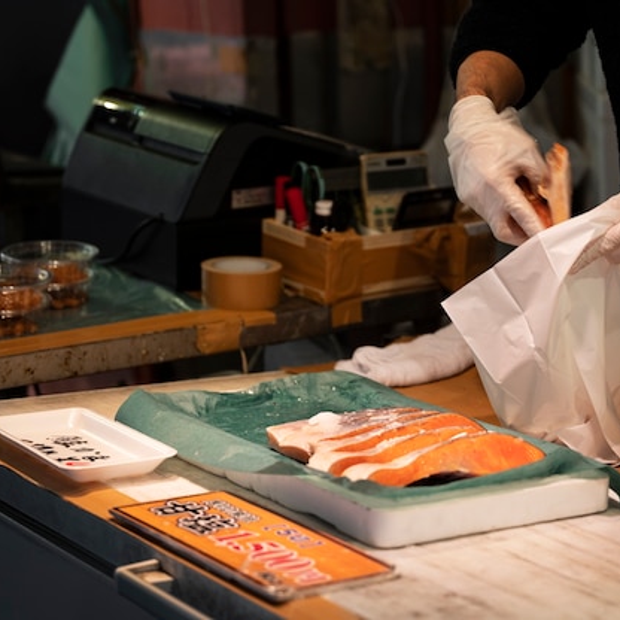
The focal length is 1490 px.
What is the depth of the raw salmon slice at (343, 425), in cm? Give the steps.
Edges: (277, 451), (428, 410)
Real span ≈ 24.1 cm
Apparent span = √((428 - 277)² + (451 - 410)²) = 156 px
Distance = focal length × real span / apparent span = 1490 × 24.1 / 156 = 230.2 cm
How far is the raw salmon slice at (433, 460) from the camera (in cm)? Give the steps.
Edges: (340, 476), (540, 449)
Real span ≈ 28.6 cm
Apparent span = √((540 - 340)² + (476 - 449)²) = 202 px
Distance = focal length × real span / apparent span = 1490 × 28.6 / 202 = 211.0 cm
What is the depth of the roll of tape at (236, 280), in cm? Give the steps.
Edges: (201, 283), (281, 283)
Real span ≈ 17.8 cm
Apparent span = 281 - 201 = 80 px
Distance = focal length × real span / apparent span = 1490 × 17.8 / 80 = 331.5 cm
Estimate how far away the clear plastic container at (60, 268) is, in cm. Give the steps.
Edges: (0, 253), (98, 253)
Real span ≈ 22.1 cm
Apparent span = 98 - 0 = 98 px
Distance = focal length × real span / apparent span = 1490 × 22.1 / 98 = 336.0 cm
